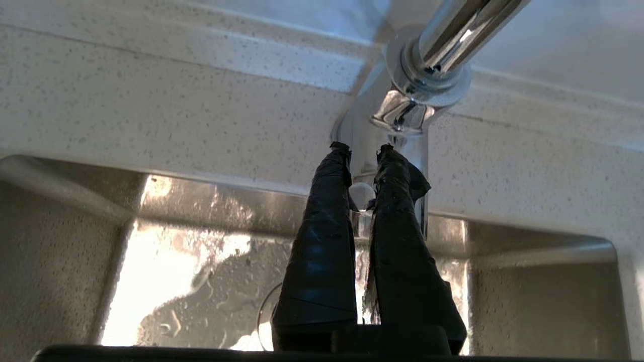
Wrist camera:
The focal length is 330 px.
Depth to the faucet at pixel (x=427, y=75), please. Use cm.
15.9
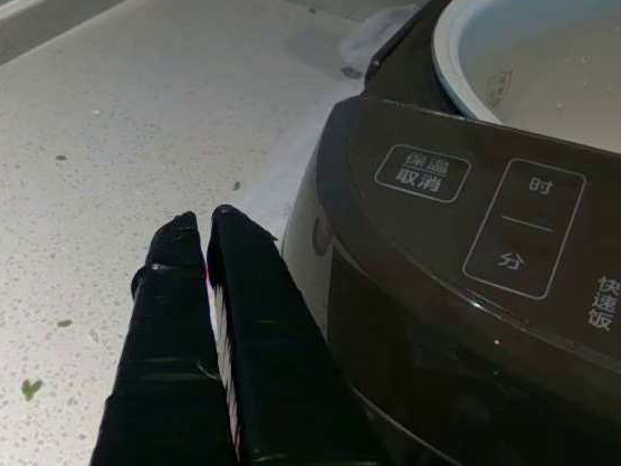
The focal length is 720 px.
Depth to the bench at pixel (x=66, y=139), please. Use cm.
53.4
